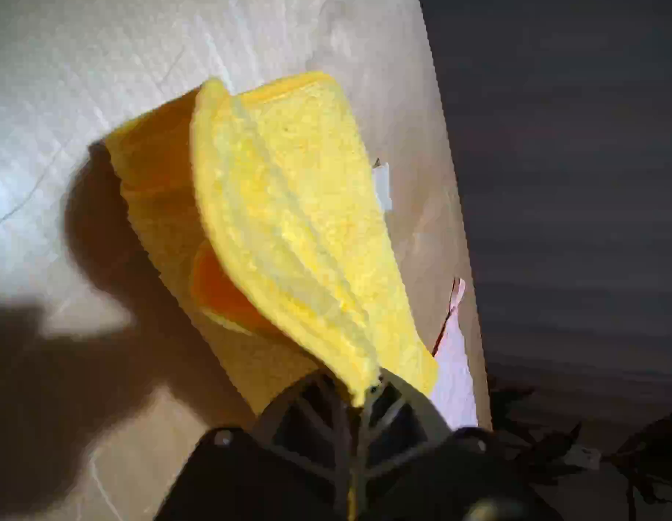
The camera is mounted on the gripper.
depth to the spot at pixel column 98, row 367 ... 13.5 cm
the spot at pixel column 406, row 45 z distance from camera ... 33.7 cm
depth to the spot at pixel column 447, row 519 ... 5.3 cm
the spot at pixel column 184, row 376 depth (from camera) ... 16.7 cm
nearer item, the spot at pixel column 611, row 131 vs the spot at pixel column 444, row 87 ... the spot at pixel column 611, row 131
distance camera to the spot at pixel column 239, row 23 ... 17.9 cm
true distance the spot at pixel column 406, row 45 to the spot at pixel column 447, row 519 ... 38.7 cm
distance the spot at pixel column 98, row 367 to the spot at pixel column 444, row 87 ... 99.9 cm
